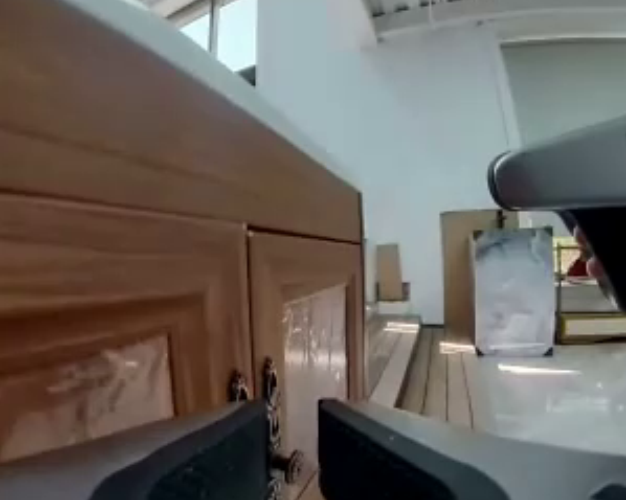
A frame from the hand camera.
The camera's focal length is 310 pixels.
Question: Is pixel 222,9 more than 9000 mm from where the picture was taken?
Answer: no

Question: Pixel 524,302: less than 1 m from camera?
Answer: no

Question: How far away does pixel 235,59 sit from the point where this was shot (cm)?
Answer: roughly 394.2 cm

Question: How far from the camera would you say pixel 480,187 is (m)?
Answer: roughly 2.552 m

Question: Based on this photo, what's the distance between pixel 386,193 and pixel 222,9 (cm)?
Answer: roughly 399.8 cm

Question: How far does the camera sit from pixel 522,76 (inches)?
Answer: roughly 97.6 in

